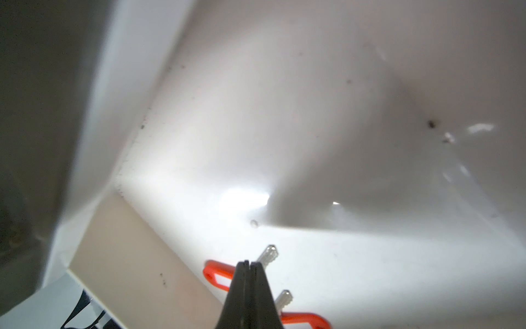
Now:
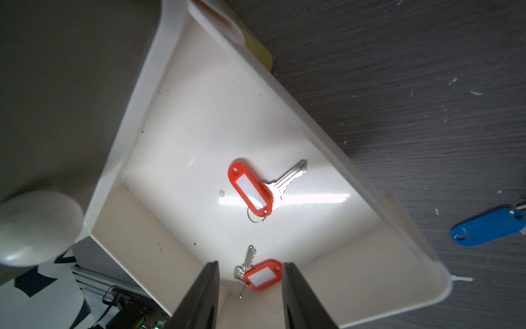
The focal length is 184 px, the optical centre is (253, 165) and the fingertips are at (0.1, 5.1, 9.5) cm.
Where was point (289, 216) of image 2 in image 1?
[358, 263]
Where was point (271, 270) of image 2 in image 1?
[312, 326]
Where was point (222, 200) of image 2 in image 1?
[254, 232]
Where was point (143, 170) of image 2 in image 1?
[143, 179]
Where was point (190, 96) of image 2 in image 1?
[217, 76]
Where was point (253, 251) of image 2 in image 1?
[289, 297]
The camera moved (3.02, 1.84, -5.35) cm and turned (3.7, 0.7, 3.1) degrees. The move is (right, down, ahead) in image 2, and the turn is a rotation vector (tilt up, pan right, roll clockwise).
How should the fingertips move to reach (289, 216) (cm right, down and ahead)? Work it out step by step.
Same point in image 1: (358, 263)
Lens distortion: small
Corrected for the turn = (358, 263) rotated by (-3.7, -0.7, -3.1) degrees = (364, 272)
Shift in x = 364 − 289 = 75 px
Pixels from centre = 364 − 253 = 111 px
Depth = (focal length × move right − pixels from centre × move ahead) ÷ shift = (184 × 3.02 − 111 × (-5.35)) ÷ 75 = (555.68 − (-593.85)) ÷ 75 = 1149.53 ÷ 75 = 15.3 cm
Right of the camera ≈ 3.0 cm
Down from the camera ≈ 3.9 cm
Offset = (right, down, depth) − fingertips = (3.0, 3.9, 15.3) − (0.1, 5.1, 9.5) = (2.9, -1.2, 5.8) cm
Between the fingers? no
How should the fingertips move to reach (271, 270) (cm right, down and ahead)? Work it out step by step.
Same point in image 1: (312, 326)
Lens distortion: small
Corrected for the turn = (312, 326) rotated by (-3.7, -0.7, -3.1) degrees = (322, 344)
Shift in y = 344 − 270 = 74 px
Pixels from centre = 344 − 165 = 179 px
Depth = (focal length × move down − pixels from centre × move ahead) ÷ shift = (184 × 1.84 − 179 × (-5.35)) ÷ 74 = (338.56 − (-957.65)) ÷ 74 = 1296.21 ÷ 74 = 17.5 cm
Right of the camera ≈ 1.7 cm
Down from the camera ≈ 9.2 cm
Offset = (right, down, depth) − fingertips = (1.7, 9.2, 17.5) − (0.1, 5.1, 9.5) = (1.6, 4.1, 8.0) cm
Between the fingers? no
